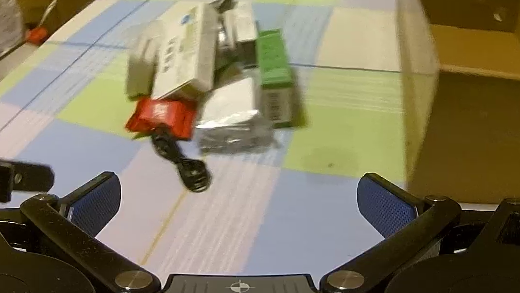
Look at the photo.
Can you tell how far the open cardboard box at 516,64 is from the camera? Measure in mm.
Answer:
386 mm
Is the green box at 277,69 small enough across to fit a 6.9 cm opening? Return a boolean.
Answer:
True
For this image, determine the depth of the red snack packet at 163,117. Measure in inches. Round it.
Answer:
14 in
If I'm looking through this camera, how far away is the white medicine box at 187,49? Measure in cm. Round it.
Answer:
39 cm
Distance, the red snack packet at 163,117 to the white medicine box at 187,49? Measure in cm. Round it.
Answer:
8 cm
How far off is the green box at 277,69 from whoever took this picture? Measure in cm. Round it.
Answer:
34 cm
